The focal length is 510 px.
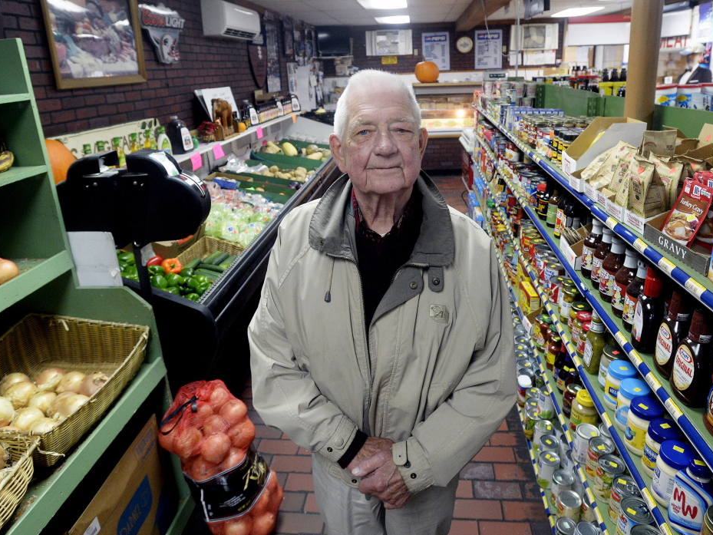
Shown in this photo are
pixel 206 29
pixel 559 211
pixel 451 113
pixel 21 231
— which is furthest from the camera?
pixel 451 113

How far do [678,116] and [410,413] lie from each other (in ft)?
7.08

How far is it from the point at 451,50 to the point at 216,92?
7398 mm

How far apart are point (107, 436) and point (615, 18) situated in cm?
1370

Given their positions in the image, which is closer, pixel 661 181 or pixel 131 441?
pixel 661 181

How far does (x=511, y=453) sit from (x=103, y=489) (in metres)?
2.39

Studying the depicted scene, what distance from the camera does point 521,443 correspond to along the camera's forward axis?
341 cm

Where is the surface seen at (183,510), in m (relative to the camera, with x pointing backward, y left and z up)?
(-2.70, 0.91, -1.28)

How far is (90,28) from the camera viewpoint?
3.78 m

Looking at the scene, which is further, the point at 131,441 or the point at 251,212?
the point at 251,212

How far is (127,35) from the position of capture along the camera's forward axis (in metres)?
4.28

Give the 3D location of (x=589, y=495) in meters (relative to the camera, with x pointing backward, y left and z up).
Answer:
(-2.32, -1.05, -1.03)

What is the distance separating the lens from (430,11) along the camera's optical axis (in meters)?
9.20

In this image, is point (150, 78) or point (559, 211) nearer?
point (559, 211)

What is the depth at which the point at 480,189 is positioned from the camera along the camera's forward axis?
7.10 meters

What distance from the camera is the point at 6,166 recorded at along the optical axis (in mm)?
1980

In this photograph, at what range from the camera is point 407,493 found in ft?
5.59

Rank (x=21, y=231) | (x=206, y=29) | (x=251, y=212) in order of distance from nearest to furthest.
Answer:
1. (x=21, y=231)
2. (x=251, y=212)
3. (x=206, y=29)

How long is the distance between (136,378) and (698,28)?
1260 centimetres

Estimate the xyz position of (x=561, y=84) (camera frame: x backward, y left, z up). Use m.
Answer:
(-5.21, -2.08, 1.86)

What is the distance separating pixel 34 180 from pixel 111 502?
1.37 m

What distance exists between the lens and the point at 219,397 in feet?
8.39

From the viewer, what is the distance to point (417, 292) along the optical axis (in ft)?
5.24
